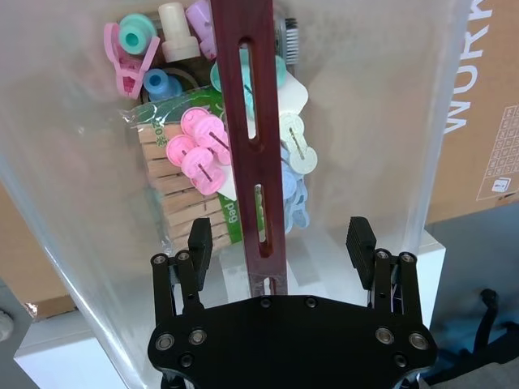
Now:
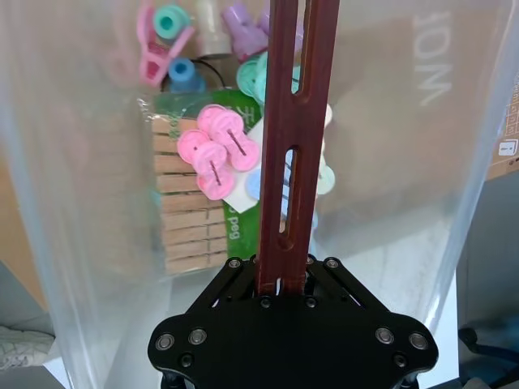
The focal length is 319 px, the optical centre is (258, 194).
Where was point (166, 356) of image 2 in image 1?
on the gripper
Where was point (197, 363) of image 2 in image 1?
on the gripper
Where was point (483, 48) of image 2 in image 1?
[501, 91]
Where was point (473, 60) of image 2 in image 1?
[490, 101]
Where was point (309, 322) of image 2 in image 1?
on the gripper
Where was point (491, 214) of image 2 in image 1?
[452, 228]
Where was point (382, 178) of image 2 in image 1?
[386, 201]
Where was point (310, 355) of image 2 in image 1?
on the gripper
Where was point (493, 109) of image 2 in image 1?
[497, 148]
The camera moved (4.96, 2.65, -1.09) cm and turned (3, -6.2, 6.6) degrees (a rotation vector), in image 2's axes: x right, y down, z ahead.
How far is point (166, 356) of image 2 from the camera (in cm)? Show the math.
In image 1: it moves with the camera, so can't triangulate
Estimated depth ≈ 10.3 cm
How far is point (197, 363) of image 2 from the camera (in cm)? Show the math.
In image 1: it moves with the camera, so can't triangulate
Estimated depth ≈ 10.0 cm
